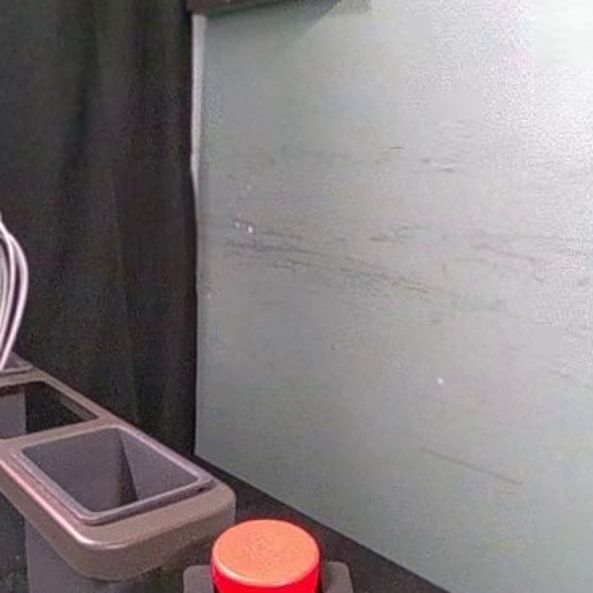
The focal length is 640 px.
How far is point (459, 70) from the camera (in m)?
0.659
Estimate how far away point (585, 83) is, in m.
0.576
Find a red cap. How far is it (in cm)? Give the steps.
Location: (264, 558)
Endpoints: (214, 586), (318, 586)
Apparent size = 318 - 214 = 104 px
Actual size ≈ 2.3 cm
Distance from the camera = focal length · actual size / apparent size = 640 · 2.3 / 104 = 14.2 cm
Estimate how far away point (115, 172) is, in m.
0.941
